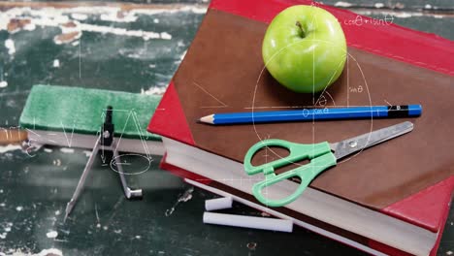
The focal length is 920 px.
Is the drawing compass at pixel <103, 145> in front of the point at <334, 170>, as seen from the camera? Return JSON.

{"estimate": false}

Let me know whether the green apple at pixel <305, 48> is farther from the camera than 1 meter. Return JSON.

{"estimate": false}

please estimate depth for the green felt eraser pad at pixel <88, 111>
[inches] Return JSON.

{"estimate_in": 33}

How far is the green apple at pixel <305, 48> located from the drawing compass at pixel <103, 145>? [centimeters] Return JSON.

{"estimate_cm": 22}

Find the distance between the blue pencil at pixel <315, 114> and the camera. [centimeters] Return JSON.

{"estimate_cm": 73}

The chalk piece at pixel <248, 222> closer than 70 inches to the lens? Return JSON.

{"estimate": true}

